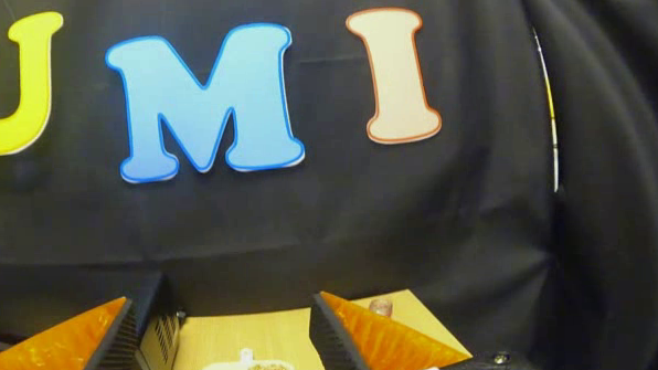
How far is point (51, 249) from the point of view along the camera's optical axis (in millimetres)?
523

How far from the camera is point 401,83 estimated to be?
2.074ft

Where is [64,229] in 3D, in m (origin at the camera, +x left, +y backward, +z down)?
(0.485, -0.524, 0.109)

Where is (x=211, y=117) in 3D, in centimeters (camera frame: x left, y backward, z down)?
(19.3, -55.3, -12.8)

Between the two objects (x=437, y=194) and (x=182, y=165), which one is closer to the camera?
(x=182, y=165)

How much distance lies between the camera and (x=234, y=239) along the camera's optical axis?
2.036 feet

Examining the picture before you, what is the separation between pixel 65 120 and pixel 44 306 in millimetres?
370

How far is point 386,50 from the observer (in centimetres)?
61.3

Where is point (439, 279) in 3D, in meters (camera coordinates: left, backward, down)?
(-0.270, -0.771, 0.245)

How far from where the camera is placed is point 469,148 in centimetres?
69.9

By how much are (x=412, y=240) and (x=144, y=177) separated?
545mm

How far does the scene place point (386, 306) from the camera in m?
0.412

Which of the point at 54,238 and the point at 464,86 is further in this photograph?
the point at 464,86

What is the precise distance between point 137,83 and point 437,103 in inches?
22.05

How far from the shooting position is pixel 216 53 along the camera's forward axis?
535mm

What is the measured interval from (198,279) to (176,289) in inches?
2.11

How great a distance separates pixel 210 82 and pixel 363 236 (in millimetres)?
432

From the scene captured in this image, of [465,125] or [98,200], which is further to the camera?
[465,125]

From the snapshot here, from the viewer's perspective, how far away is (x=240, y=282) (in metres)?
0.650

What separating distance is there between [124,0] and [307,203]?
538 millimetres

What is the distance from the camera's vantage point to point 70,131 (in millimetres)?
489
